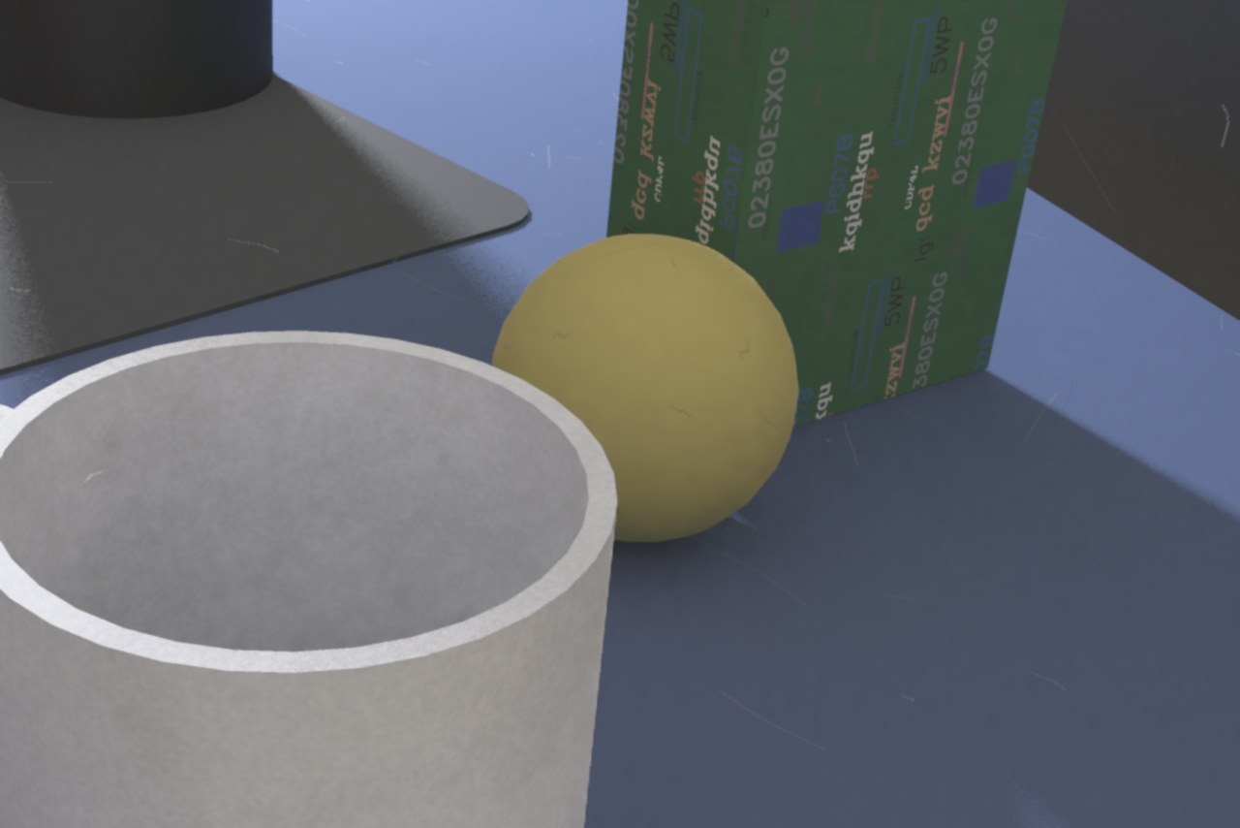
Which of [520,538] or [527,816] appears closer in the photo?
[527,816]

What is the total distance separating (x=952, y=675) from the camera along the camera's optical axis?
0.980 feet

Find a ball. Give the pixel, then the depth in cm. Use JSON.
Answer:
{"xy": [661, 374], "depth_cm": 29.2}

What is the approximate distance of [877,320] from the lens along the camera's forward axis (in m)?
0.371

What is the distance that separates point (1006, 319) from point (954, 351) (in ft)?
0.142

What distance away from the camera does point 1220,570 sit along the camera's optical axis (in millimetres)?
336

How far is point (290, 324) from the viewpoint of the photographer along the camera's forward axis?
1.289 feet

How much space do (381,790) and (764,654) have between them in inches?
5.72

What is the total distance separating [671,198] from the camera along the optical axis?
34.8 cm

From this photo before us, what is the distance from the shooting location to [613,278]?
299 mm

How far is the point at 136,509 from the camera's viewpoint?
0.207 metres

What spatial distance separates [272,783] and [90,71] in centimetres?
37.0

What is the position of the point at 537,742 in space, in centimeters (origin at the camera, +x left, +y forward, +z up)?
(0.8, 17.3, -3.3)

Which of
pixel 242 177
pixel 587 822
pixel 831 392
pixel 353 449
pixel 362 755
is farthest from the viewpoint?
pixel 242 177

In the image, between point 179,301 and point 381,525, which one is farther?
point 179,301

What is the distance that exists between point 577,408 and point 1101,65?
1.106 feet

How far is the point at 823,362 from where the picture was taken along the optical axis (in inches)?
14.42

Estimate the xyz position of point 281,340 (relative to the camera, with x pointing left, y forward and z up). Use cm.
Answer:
(4.1, 20.7, 0.9)
